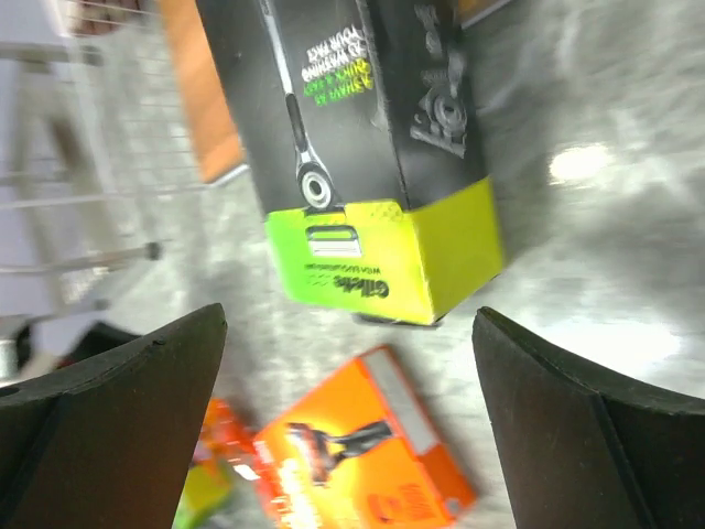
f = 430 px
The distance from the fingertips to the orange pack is 15.5 cm.
